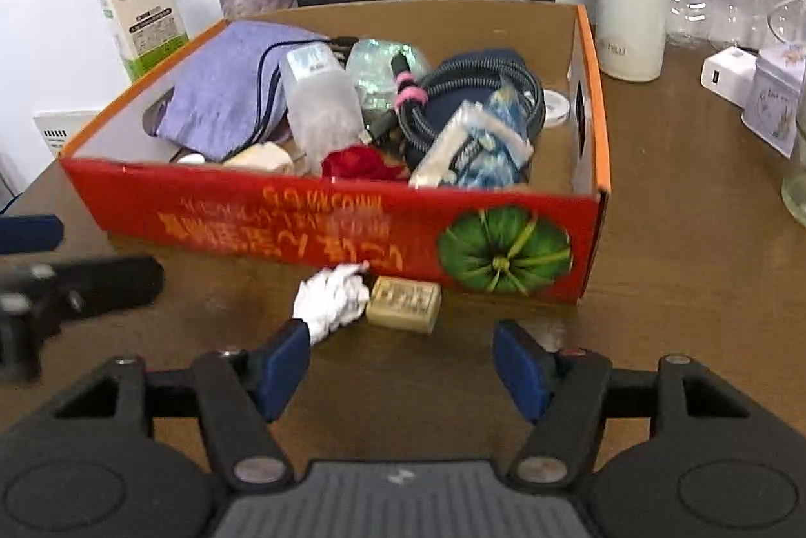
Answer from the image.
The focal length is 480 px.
With x increasing rightward, is the step dx from the purple cloth @ (x=221, y=86) to the image centre positive?
Answer: yes
With the gripper at the image centre, which of its sides is less likely to bump the purple cloth @ (x=221, y=86), left or right?
Answer: right
If the image centre were the origin and the x-axis pointed left, would the red-fronted cardboard box @ (x=273, y=228)'s x value be positive or negative?
Answer: positive
